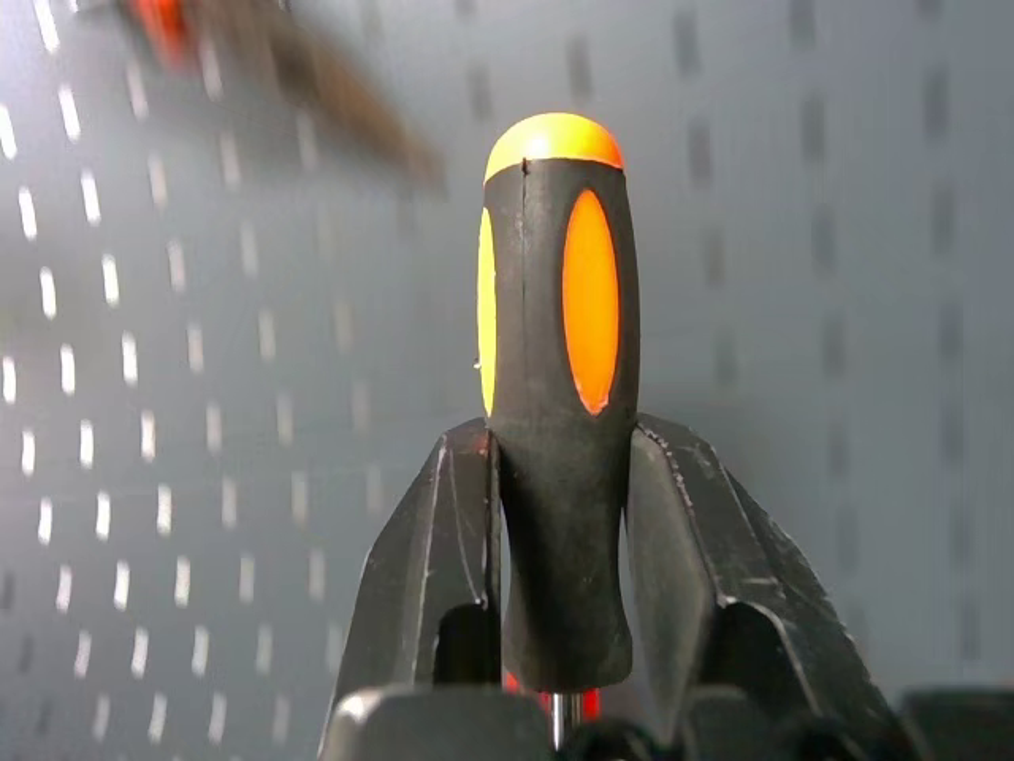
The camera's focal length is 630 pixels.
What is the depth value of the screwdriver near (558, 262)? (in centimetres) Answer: 8.4 centimetres
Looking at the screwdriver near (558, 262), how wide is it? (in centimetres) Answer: 2.1 centimetres
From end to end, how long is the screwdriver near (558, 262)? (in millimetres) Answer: 87 millimetres
